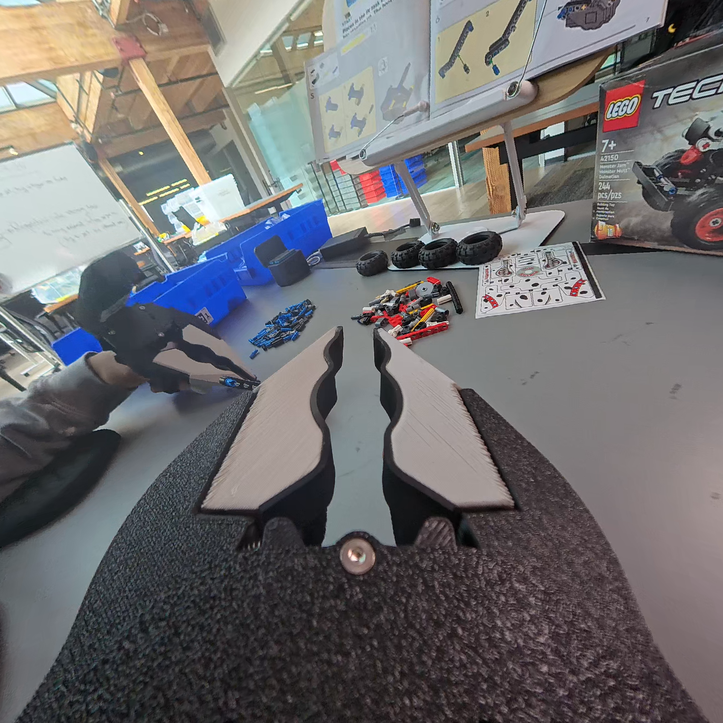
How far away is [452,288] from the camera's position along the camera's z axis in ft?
1.19

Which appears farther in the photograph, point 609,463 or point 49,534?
point 49,534

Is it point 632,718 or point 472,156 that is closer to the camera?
point 632,718

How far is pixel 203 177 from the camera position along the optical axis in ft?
16.28

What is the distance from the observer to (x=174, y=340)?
35.9cm

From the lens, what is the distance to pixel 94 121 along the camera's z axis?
499.5 centimetres

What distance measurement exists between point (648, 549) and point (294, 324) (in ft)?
1.37

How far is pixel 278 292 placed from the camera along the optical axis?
64.1 centimetres

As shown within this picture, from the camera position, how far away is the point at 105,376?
0.36 metres

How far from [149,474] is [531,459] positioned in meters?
0.36

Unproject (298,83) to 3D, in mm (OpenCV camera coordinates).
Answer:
(-966, -4263, 4644)

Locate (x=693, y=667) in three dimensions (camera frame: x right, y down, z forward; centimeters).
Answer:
(11.4, 10.5, 10.4)

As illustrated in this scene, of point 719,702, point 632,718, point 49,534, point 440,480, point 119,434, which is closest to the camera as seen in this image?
point 632,718

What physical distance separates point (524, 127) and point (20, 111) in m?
7.40

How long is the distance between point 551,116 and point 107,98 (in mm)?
6741

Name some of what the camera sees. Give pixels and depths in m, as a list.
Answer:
- instruction booklet [450, 58]: 0.321 m
- sticker sheet [536, 278]: 0.323 m

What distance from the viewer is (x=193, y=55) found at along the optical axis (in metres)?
4.94

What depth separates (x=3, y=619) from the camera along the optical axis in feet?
0.76
